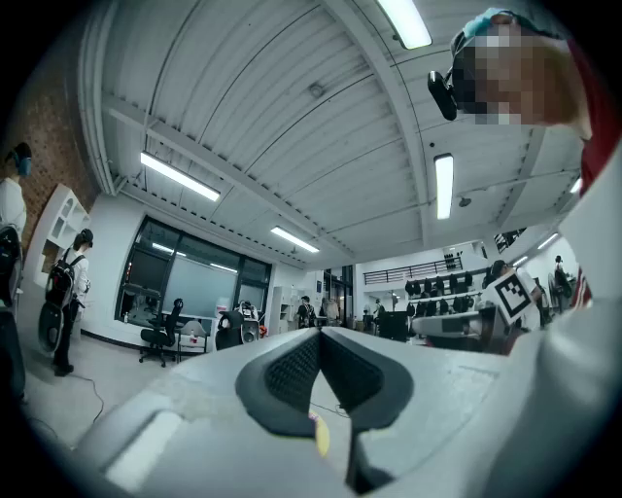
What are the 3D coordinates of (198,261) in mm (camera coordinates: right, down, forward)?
(-2738, 187, 2927)

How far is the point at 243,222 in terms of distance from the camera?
2900 millimetres

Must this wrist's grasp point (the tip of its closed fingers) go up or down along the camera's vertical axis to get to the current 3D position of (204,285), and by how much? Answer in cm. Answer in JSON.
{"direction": "down", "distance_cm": 70.4}

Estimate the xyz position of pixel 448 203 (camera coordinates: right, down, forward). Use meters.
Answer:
(1.765, -0.655, 1.484)

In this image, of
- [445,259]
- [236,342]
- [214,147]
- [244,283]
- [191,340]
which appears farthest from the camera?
[445,259]

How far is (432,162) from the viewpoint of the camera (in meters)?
1.33

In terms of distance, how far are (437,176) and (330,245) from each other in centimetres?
238.1

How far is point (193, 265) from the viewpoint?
2813mm

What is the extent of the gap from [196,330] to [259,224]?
7.934ft

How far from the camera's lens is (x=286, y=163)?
1.64m

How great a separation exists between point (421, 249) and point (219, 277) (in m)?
4.95

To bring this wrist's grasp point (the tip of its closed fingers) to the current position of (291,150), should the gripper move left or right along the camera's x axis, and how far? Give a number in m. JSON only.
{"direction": "left", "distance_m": 0.280}

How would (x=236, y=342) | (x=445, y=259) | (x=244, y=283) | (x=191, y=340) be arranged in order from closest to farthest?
1. (x=236, y=342)
2. (x=191, y=340)
3. (x=244, y=283)
4. (x=445, y=259)

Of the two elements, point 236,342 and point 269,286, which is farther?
point 269,286

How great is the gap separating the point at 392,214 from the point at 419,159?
1.20m

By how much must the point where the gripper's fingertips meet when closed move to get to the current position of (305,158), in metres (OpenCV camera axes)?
(-0.118, -1.184, 1.448)

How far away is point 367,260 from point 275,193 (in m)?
2.85

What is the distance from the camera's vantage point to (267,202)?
6.705ft

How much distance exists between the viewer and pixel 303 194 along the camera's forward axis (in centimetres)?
212.2

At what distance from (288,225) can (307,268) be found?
85.97 inches

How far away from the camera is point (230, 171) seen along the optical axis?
62.48 inches

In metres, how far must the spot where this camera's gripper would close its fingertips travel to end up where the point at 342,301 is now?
5.89

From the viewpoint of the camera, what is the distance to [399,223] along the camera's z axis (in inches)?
101.90

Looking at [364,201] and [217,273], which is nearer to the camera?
[364,201]

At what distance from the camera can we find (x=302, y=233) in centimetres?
325.2

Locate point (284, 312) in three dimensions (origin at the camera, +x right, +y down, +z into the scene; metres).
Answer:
(-0.801, 1.559, 3.638)
